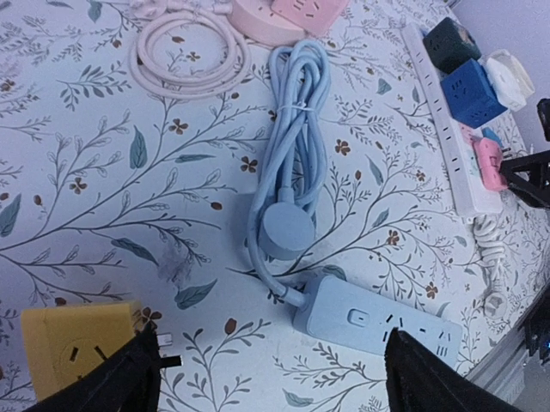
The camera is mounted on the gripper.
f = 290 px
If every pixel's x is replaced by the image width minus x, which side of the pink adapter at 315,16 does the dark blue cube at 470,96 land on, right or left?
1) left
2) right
1
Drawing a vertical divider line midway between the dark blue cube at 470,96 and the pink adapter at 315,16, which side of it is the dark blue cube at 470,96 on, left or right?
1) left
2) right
2
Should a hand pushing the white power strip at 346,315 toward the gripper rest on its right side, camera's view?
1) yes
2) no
1
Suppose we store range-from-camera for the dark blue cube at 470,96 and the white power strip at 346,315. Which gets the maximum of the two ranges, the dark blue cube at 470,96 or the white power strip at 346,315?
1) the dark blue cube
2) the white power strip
1
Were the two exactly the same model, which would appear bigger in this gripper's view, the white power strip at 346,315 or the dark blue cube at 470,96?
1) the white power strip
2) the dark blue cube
1
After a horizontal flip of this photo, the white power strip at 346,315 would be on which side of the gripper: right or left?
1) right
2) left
2
